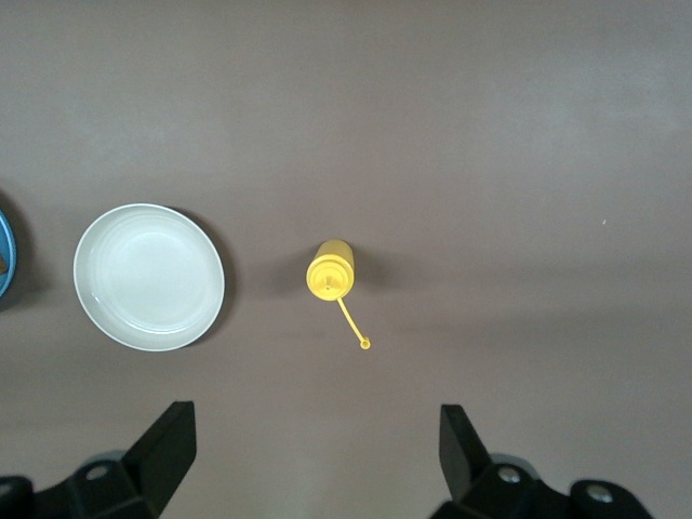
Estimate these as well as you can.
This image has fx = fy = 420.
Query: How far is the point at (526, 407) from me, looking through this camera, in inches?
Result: Depth: 23.3 in.
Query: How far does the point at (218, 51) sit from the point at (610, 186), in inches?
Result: ~20.5 in
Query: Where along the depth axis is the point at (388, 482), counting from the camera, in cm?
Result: About 61.9 cm from the camera.
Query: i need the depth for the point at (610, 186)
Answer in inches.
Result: 21.0 in or so.
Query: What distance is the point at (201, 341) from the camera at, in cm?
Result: About 58.2 cm from the camera.
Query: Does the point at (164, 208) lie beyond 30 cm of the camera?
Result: Yes
